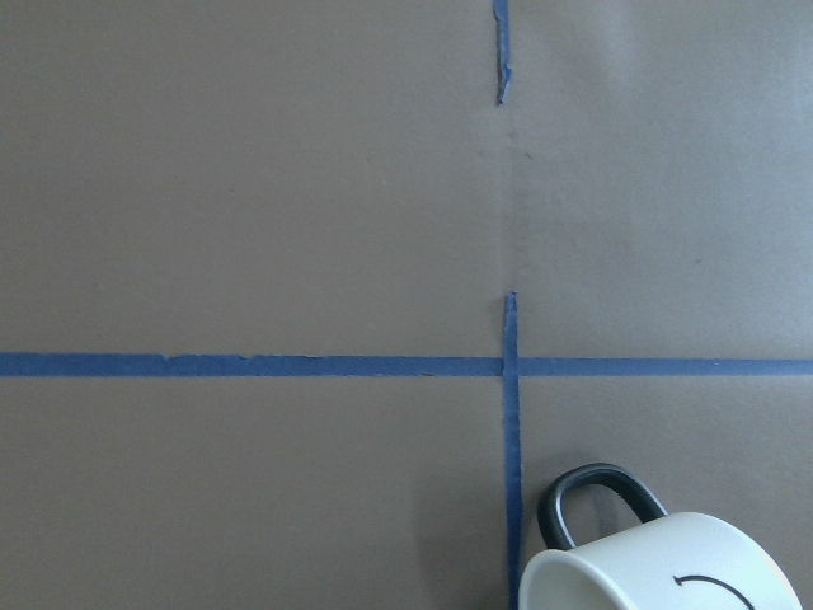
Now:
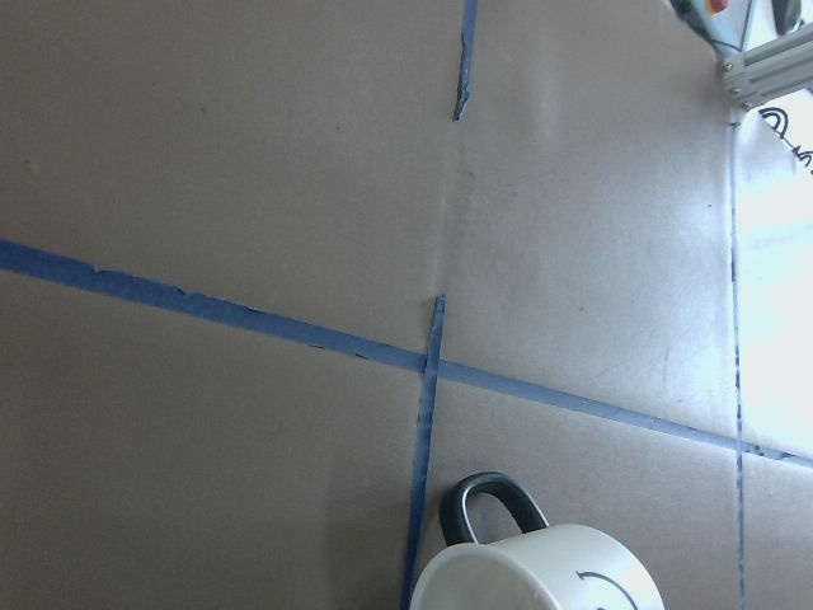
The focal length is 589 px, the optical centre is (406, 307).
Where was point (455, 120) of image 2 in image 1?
[498, 104]
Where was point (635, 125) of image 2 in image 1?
[750, 19]
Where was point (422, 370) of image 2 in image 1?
[499, 373]
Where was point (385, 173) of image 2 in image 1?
[425, 186]
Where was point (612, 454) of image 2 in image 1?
[765, 414]
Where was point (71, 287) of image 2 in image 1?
[150, 377]
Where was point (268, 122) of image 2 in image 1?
[294, 178]
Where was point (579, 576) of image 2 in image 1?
[677, 581]
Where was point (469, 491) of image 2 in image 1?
[565, 489]
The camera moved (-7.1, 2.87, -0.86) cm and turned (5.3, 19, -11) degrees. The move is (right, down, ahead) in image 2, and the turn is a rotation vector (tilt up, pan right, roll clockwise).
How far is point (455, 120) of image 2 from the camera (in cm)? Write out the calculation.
Same point in image 1: (498, 104)
Lens distortion: small
Without the rotation = (498, 104) rotated by (-5.3, -19, 11) degrees = (333, 166)
Parallax in x = 333 - 455 = -122 px
Pixels from centre = 333 - 406 = -73 px
Depth = (focal length × move right - pixels from centre × move ahead) / parallax = (589 × (-7.1) - (-73) × (-0.86)) / (-122) = (-4181.9 - 62.78) / (-122) = -4244.68 / (-122) = 34.8 cm
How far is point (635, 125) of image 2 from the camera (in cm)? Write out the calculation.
Same point in image 1: (750, 19)
Lens distortion: small
Without the rotation = (750, 19) rotated by (-5.3, -19, 11) degrees = (552, 157)
Parallax in x = 552 - 635 = -83 px
Pixels from centre = 552 - 406 = 146 px
Depth = (focal length × move right - pixels from centre × move ahead) / parallax = (589 × (-7.1) - 146 × (-0.86)) / (-83) = (-4181.9 - (-125.56)) / (-83) = -4056.34 / (-83) = 48.9 cm
